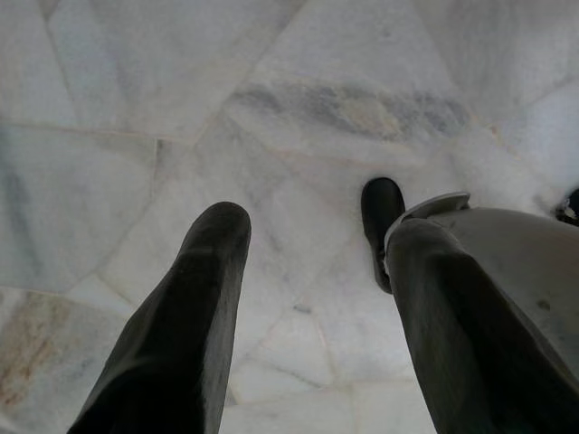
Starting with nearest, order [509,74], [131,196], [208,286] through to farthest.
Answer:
[208,286], [509,74], [131,196]

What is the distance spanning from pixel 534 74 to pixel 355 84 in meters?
0.282

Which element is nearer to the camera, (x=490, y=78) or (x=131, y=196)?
(x=490, y=78)

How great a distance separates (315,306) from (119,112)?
488 millimetres

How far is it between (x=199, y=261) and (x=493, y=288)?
0.055 m

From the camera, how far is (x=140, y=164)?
2.159ft

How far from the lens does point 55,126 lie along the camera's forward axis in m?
0.665

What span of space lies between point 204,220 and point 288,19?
0.603 m

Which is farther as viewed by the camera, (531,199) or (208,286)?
(531,199)

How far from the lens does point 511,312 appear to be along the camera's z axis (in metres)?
0.063

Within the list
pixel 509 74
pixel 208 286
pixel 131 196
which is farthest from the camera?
pixel 131 196

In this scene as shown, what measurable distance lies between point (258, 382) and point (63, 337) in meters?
0.390

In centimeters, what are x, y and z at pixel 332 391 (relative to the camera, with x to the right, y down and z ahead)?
(7.5, 32.1, 67.3)

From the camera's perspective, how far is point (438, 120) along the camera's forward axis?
598 mm

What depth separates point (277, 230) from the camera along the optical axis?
646mm

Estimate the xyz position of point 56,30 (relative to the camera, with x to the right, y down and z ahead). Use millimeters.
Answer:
(-412, -326, 644)

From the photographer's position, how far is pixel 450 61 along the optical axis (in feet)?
1.926

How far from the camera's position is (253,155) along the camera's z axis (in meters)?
0.636

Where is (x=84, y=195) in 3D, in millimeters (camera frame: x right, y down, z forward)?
(-380, -37, 675)

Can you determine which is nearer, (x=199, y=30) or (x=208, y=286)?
(x=208, y=286)

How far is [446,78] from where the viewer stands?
0.590 metres

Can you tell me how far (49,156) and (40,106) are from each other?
0.299ft

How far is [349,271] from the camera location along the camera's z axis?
2.108ft
